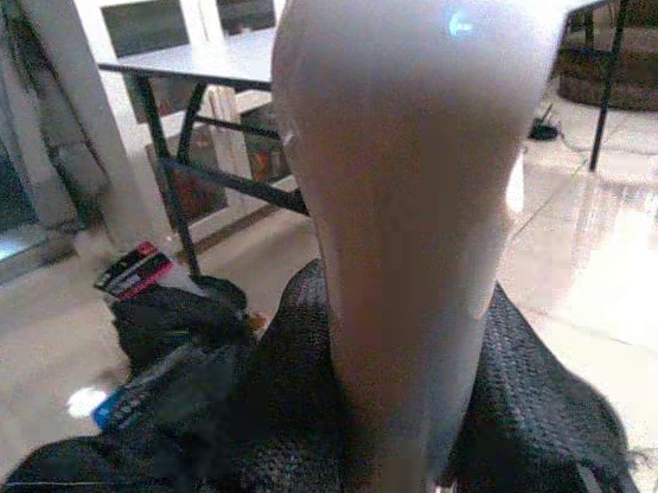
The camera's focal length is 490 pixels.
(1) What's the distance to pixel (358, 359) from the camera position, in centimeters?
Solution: Its depth is about 5.9 centimeters.
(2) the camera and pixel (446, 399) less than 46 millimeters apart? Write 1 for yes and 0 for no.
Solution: 0
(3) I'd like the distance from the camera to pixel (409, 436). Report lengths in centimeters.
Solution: 6.3 centimeters, roughly.
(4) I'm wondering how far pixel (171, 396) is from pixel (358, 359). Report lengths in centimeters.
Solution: Somewhere around 85.0 centimeters.
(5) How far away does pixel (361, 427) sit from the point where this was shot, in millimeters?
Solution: Roughly 64 millimeters from the viewpoint.
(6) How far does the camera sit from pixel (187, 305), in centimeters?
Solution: Looks like 91.9 centimeters.
